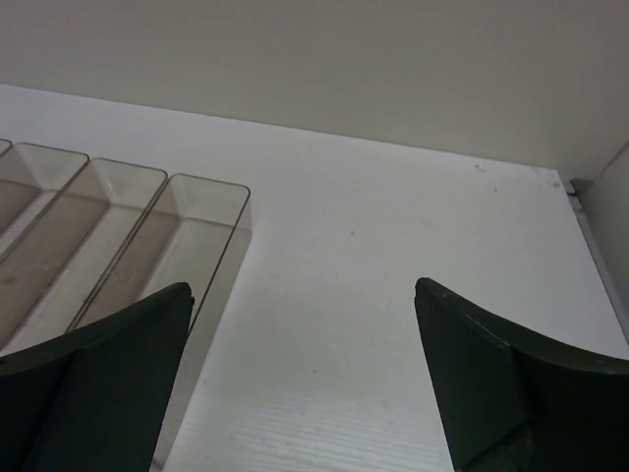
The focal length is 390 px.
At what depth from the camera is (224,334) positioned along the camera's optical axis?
1.079 ft

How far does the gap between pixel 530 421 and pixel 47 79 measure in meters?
0.65

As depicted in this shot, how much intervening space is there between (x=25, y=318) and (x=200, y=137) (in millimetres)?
281

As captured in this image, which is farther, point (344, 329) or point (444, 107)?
point (444, 107)

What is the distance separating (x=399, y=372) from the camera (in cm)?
32.1

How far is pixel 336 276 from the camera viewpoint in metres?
0.38

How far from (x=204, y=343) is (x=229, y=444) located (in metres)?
0.08

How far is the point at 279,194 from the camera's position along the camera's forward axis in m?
0.44

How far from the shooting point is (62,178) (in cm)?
41.3

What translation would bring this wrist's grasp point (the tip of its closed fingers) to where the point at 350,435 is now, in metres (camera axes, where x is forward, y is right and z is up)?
(0.137, 0.030, -0.126)

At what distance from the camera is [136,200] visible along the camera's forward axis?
409mm

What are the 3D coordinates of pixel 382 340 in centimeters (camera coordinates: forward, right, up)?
(33.8, 5.8, -8.9)

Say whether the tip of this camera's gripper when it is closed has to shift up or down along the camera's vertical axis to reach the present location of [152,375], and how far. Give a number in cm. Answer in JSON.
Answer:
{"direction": "down", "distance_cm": 2.1}

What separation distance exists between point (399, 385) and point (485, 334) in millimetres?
245

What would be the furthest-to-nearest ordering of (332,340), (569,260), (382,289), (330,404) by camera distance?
1. (569,260)
2. (382,289)
3. (332,340)
4. (330,404)

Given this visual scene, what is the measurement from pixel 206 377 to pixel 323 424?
98 millimetres

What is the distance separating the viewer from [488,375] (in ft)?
0.28

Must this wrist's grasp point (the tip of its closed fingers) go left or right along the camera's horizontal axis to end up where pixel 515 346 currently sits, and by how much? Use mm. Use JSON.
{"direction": "right", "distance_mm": 47}

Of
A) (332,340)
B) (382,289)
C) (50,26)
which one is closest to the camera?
(332,340)

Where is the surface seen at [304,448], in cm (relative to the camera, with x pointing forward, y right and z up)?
(27.8, -0.9, -15.1)

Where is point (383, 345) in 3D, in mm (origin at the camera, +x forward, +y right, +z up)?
(335, 58, -92)

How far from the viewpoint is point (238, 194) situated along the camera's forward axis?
38.5 cm

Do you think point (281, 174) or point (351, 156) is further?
point (351, 156)

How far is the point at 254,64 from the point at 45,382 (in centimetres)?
46.0

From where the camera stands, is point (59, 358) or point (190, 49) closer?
point (59, 358)

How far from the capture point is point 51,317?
32.6 cm

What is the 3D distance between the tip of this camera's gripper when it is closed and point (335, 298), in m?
0.22
